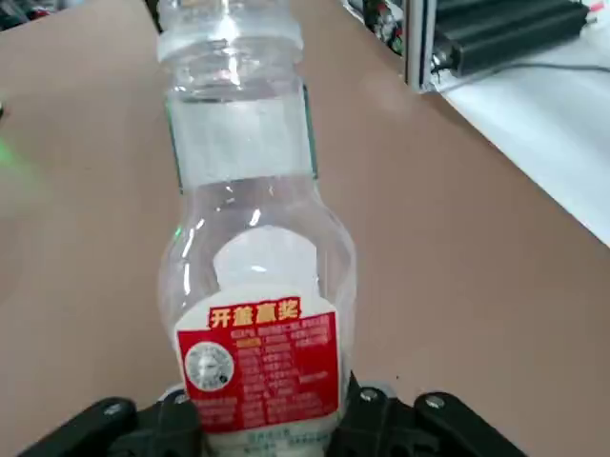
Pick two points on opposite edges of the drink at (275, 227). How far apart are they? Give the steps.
Real span ≈ 4.7 cm
Edges: (181, 228), (343, 227)
Span in pixels = √((343 - 181)² + (228 - 227)²) = 162 px
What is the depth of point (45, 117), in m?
0.91
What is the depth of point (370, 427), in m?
0.09
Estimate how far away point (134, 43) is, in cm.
106.6
